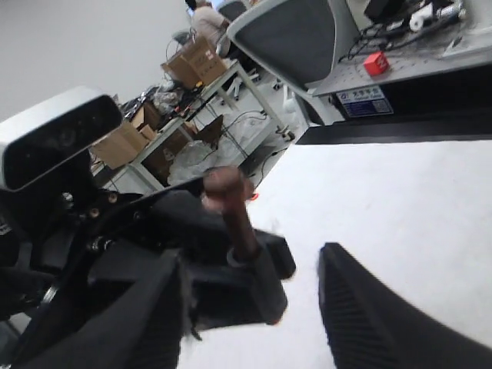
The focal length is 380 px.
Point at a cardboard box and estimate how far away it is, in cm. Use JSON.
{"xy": [125, 142], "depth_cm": 208.1}
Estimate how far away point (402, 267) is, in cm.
46.1
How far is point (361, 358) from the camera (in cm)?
8.5
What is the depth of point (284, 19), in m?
1.203
